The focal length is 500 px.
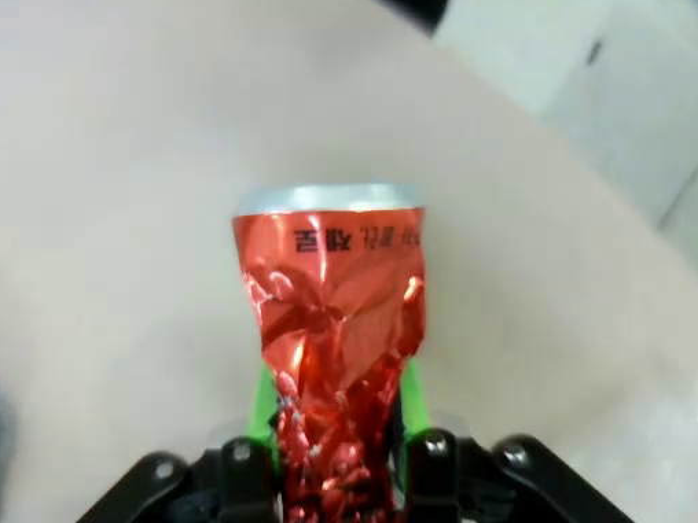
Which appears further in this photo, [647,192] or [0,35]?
[647,192]

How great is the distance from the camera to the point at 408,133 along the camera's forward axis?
0.23 m

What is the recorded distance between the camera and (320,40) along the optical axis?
221 millimetres

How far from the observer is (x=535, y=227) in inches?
9.23

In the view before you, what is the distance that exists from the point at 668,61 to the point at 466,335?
1.49m

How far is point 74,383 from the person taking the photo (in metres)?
0.23

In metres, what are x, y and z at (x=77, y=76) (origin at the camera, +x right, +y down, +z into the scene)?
(-0.135, -0.094, 0.214)

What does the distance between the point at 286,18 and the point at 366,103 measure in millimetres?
57

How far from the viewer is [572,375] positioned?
242mm

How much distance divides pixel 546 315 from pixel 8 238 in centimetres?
27.9

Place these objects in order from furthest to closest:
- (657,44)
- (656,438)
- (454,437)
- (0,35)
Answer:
(657,44) > (656,438) > (0,35) > (454,437)

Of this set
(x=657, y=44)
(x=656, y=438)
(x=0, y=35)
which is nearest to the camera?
(x=0, y=35)

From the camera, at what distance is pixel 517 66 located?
46.99 inches

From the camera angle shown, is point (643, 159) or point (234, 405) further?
point (643, 159)

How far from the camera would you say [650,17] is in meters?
1.21

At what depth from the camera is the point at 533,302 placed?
0.24 meters

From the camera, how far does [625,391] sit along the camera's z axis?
0.804 ft

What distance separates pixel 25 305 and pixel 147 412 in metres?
0.09

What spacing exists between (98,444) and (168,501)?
176 mm

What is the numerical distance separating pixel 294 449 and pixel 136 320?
0.15 meters

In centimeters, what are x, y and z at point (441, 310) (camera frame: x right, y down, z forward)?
(4.4, 2.3, 23.5)

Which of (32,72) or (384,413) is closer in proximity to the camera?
(384,413)

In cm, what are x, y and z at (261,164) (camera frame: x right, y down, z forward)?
(-4.0, -4.5, 22.4)
